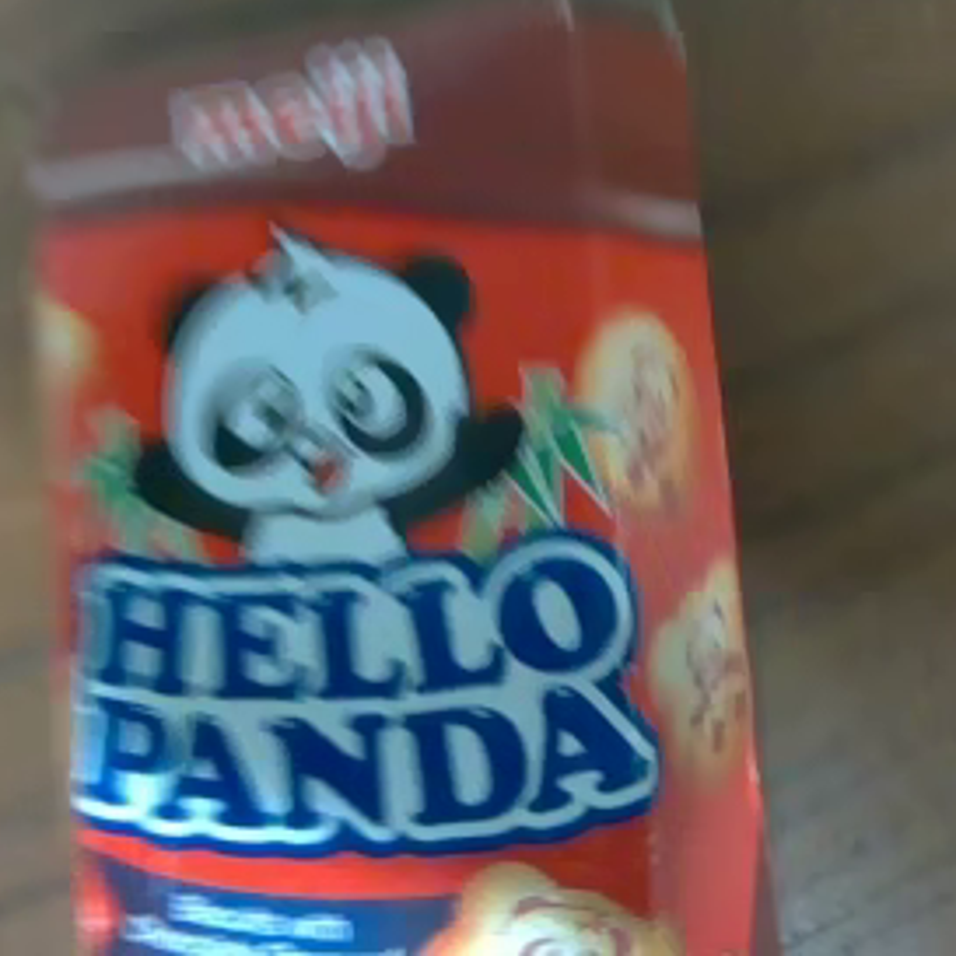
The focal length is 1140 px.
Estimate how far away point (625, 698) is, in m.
0.106
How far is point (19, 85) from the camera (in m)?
0.168
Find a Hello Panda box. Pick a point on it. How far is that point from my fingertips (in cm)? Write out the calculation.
Where the fingertips would meet: pixel (393, 738), depth ≈ 9.5 cm
Hello Panda box: pixel (411, 723), depth ≈ 10.7 cm
Ahead = object depth − fingertip depth = 10.7 − 9.5 = 1.2 cm
Right of the fingertips ≈ 0.2 cm
Down from the fingertips ≈ 0.3 cm
Distance = √(ahead² + right² + down²) = √(1.2² + 0.2² + 0.3²) = 1.3 cm
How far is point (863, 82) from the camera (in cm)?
14.7
